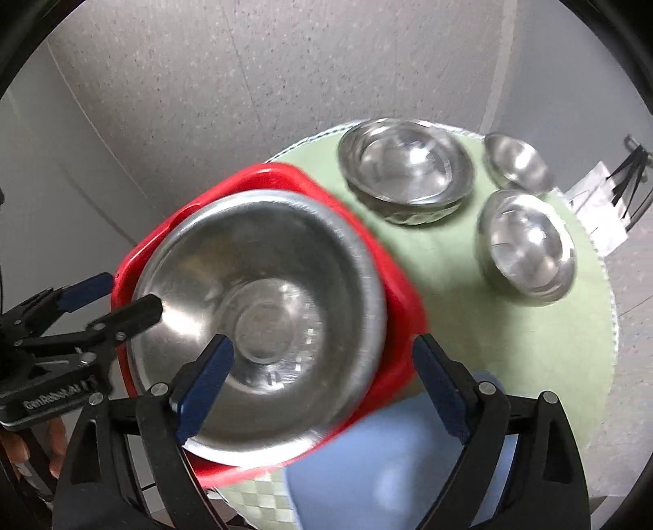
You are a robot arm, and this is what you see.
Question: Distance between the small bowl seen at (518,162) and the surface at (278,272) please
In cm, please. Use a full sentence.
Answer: The straight-line distance between the small bowl seen at (518,162) and the surface at (278,272) is 35.1 cm.

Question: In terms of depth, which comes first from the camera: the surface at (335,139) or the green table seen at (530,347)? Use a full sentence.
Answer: Between the green table seen at (530,347) and the surface at (335,139), the nearer to the camera turns out to be the green table seen at (530,347).

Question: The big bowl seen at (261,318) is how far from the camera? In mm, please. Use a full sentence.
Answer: The distance from the camera to the big bowl seen at (261,318) is 226 mm.

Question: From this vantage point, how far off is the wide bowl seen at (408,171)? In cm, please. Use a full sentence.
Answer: Looking through the camera, the wide bowl seen at (408,171) is about 24.9 cm away.

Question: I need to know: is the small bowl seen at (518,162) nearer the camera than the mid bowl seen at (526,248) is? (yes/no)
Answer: No.

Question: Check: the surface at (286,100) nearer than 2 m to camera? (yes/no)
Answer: Yes.

